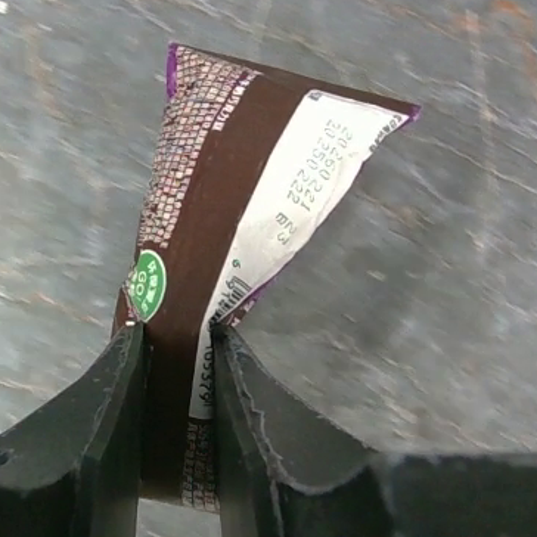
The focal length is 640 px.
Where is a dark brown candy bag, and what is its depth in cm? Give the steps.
Location: (272, 134)
Edge pixels: (187, 505), (295, 74)
Apparent span = sqrt((295 - 187)**2 + (505 - 74)**2) = 444 px
Real span ~ 9.7 cm
Depth = focal length * real span / apparent span = 640 * 9.7 / 444 = 14.0 cm
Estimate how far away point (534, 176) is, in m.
0.219
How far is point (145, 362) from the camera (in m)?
0.130
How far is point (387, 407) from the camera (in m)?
0.209
